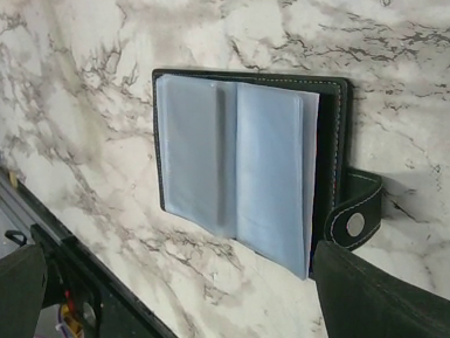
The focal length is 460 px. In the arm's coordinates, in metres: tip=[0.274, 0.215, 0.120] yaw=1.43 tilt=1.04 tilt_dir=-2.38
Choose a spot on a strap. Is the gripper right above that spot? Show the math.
Strap: at (351, 223)
Spot straight below the gripper: (365, 191)
Offset right in the picture ≈ 0.010 m (measured parallel to the ground, though from here the point appears left of the landing spot)
Offset up in the picture ≈ -0.007 m
Picture right, in the arm's axes = (cos(yaw), sin(yaw)) = (cos(1.43), sin(1.43)) = (0.140, 0.990)
Picture up, in the arm's axes = (-sin(yaw), cos(yaw)) = (-0.990, 0.140)
Move = offset right · picture right + offset up · picture up = 0.010 · (0.140, 0.990) + (-0.007) · (-0.990, 0.140) = (0.008, 0.009) m
New position = tip + move = (0.274, 0.215) + (0.008, 0.009) = (0.282, 0.224) m
Distance to move = √(0.008² + 0.009²) = 0.012 m
Lined up (within 0.02 m)? 0.012 < 0.02, so yes
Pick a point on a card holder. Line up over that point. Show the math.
Card holder: at (234, 132)
Spot straight below the gripper: (365, 191)
Offset right in the picture ≈ -0.083 m
Offset up in the picture ≈ 0.016 m
Picture right, in the arm's axes = (cos(yaw), sin(yaw)) = (cos(1.43), sin(1.43)) = (0.140, 0.990)
Picture up, in the arm's axes = (-sin(yaw), cos(yaw)) = (-0.990, 0.140)
Move = offset right · picture right + offset up · picture up = -0.083 · (0.140, 0.990) + 0.016 · (-0.990, 0.140) = (-0.027, -0.080) m
New position = tip + move = (0.274, 0.215) + (-0.027, -0.080) = (0.247, 0.135) m
Distance to move = √((-0.027)² + (-0.080)²) = 0.084 m
Lined up before moving (within 0.02 m)? 0.084 ≥ 0.02, so no
